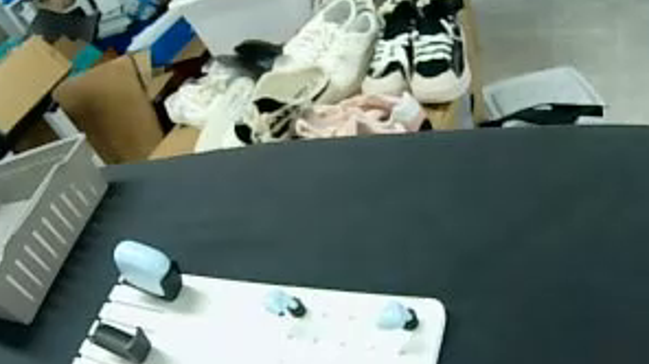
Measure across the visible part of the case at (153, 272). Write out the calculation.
Actual size ≈ 6.0 cm
Edges: (115, 253), (181, 287)
Size in pixels = √((181 − 115)² + (287 − 253)²) = 74 px
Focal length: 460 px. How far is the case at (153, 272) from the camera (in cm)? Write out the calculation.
Distance from the camera = focal length × actual size ÷ size in pixels = 460 × 6.0 ÷ 74 = 37.3 cm
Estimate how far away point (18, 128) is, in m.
1.306
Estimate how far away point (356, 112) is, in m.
0.745
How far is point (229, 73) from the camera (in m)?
1.089
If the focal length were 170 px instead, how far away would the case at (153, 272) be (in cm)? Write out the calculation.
Distance from the camera = focal length × actual size ÷ size in pixels = 170 × 6.0 ÷ 74 = 13.8 cm
